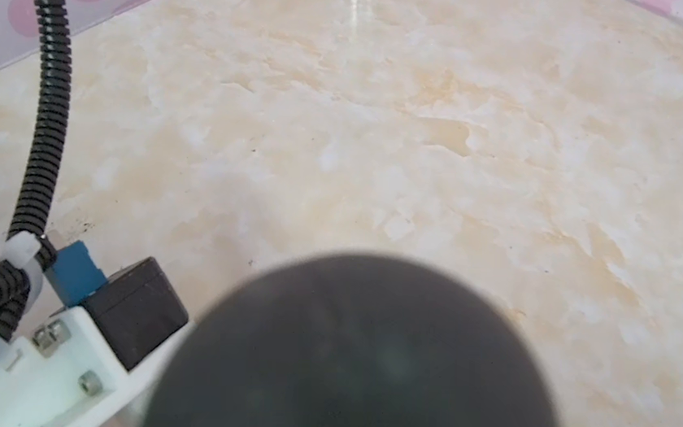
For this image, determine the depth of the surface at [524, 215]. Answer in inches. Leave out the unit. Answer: 12.3
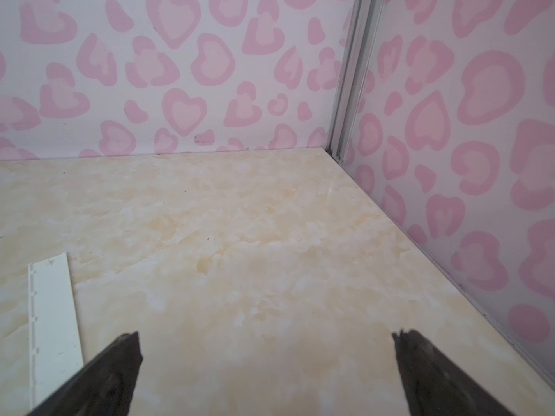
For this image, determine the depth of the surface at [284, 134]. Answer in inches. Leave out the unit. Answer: 20.3
